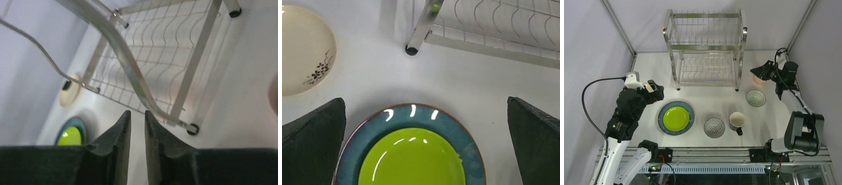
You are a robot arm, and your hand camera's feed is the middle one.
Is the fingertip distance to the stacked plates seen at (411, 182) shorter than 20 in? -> Yes.
